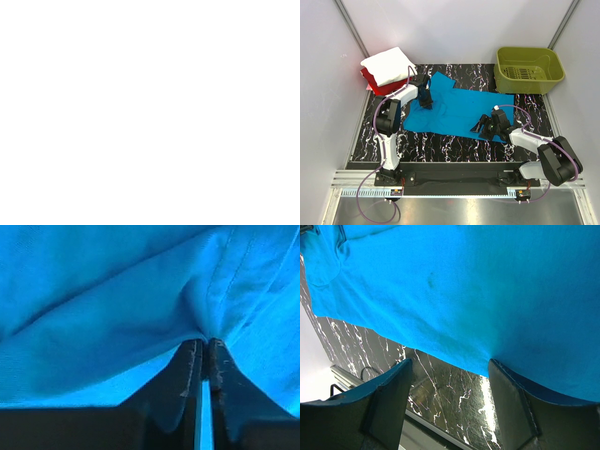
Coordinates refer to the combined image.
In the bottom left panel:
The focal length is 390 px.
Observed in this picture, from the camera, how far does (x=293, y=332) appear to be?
0.16m

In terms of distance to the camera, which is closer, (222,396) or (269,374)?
(222,396)

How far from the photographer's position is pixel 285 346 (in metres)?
0.16

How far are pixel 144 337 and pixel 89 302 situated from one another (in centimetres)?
2.4

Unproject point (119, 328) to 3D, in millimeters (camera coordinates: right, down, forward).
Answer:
(-11, -4, 148)

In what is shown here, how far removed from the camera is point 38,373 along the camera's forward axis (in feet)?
0.51

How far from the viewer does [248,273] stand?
13.7 centimetres

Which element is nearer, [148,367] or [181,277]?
[181,277]

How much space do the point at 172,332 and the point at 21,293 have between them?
5.4 cm

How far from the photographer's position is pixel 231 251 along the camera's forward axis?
0.436ft

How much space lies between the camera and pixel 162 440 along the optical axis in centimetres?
4.4

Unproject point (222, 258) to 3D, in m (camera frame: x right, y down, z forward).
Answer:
(0.026, -0.028, 0.134)

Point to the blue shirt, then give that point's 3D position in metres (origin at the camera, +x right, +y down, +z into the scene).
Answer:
[271, 268], at (0.044, -0.025, 0.136)

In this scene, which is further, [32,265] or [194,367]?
[32,265]

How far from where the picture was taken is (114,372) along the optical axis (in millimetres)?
155

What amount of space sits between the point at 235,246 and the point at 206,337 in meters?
0.04

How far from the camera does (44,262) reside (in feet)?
0.43

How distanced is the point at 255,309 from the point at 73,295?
67mm
